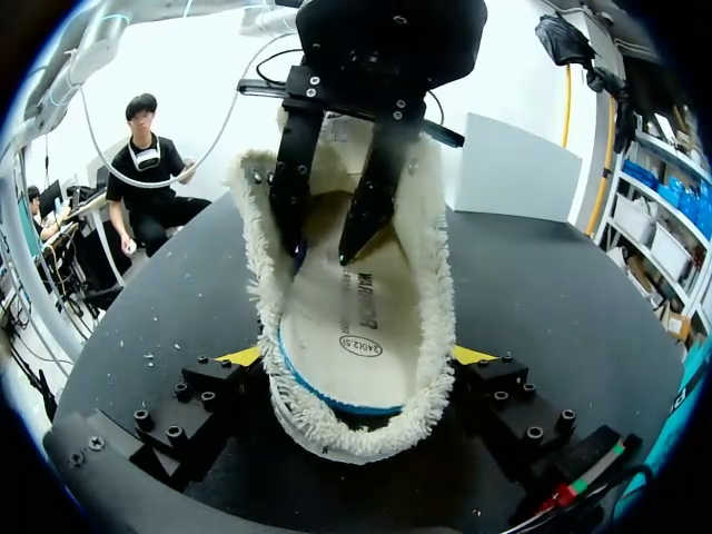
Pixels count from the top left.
Query: What's the camera's distance to the spot at <494, 366>? No need to be exact.
Result: The depth of the spot at <494, 366> is 7 cm.
Query: What's the camera's distance to the spot at <329, 415>? No need to be exact.
Result: The depth of the spot at <329, 415> is 6 cm.
Query: What's the camera's distance to the spot at <549, 298>? No need to be exact.
Result: The depth of the spot at <549, 298> is 15 cm.
